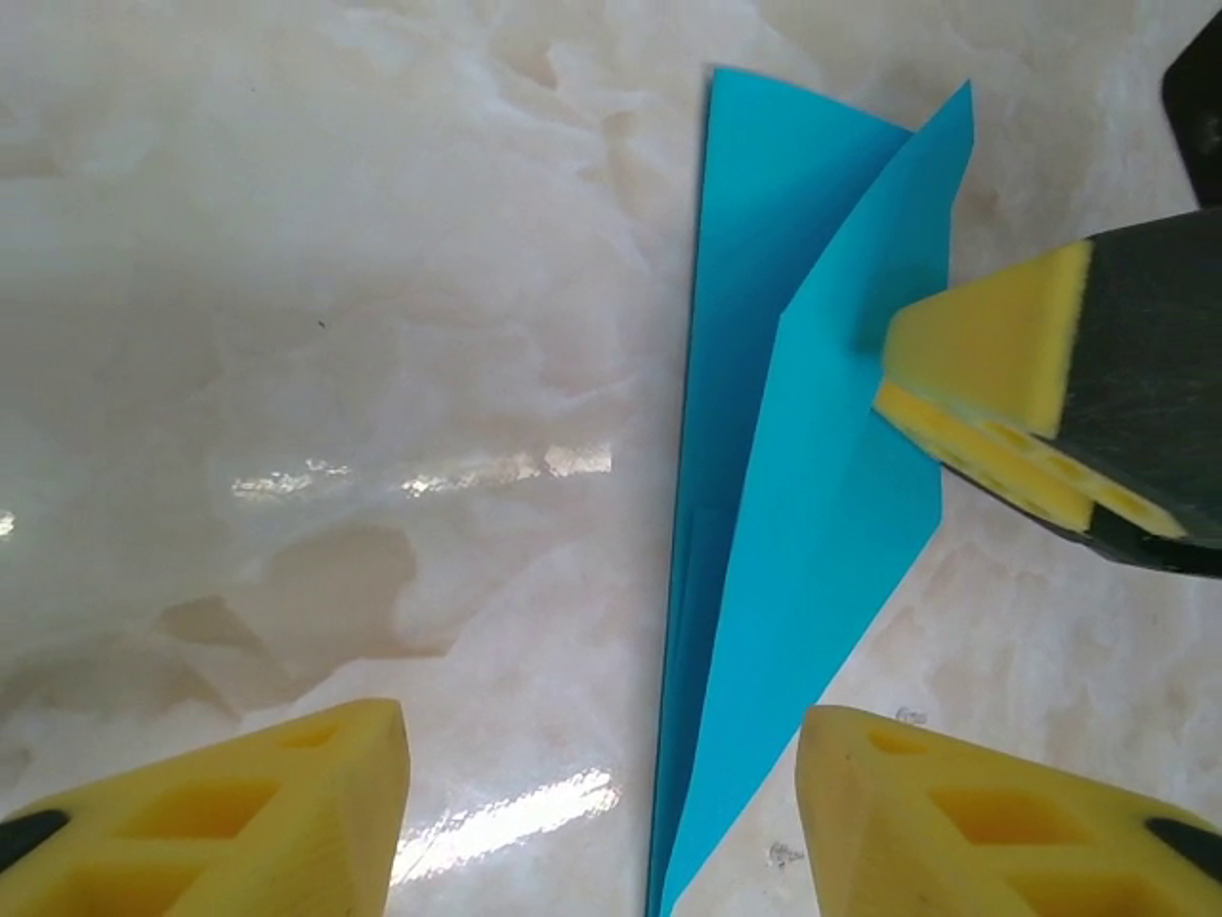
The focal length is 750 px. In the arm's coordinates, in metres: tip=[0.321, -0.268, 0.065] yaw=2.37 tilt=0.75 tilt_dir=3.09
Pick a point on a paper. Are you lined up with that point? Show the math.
Paper: pixel (802, 516)
Where the gripper would land if lowered straight down: (440, 654)
Offset right in the image ≈ 0.083 m
Offset up in the image ≈ 0.024 m
Image right, in the arm's axes = (cos(yaw), sin(yaw)) = (cos(2.37), sin(2.37)) = (-0.717, 0.697)
Image up, in the arm's axes = (-sin(yaw), cos(yaw)) = (-0.697, -0.717)
Move = offset right × image right + offset up × image up = 0.083 × (-0.717, 0.697) + 0.024 × (-0.697, -0.717) = (-0.076, 0.041) m
New position = tip + move = (0.321, -0.268) + (-0.076, 0.041) = (0.245, -0.227) m
Distance to move = √((-0.076)² + 0.041²) = 0.086 m
Lined up (within 0.02 m)? 0.086 ≥ 0.02, so no
